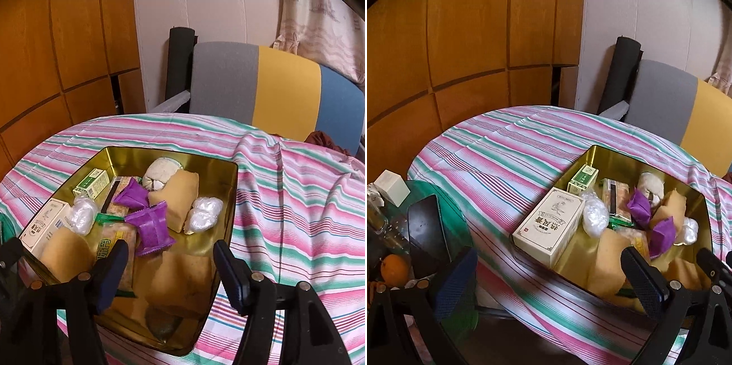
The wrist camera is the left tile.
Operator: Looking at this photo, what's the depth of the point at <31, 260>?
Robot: 14.9cm
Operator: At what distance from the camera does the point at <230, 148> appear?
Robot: 40.2cm
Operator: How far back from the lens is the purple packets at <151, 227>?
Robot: 19.4cm
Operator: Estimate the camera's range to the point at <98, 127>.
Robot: 56.0cm
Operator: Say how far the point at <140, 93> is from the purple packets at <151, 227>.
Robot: 135.2cm
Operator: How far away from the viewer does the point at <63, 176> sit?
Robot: 34.6cm
